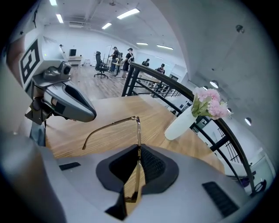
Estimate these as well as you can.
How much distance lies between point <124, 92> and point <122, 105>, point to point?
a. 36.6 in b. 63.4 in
a
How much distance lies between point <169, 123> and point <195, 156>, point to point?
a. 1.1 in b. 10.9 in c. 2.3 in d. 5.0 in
b
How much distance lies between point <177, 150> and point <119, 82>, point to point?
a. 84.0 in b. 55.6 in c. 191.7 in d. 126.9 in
d
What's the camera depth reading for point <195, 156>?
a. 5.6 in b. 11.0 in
b
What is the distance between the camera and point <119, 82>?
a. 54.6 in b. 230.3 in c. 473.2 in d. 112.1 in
d
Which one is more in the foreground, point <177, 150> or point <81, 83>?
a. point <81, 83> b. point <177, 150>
b
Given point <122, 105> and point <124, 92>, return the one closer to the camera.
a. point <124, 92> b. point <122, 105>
b
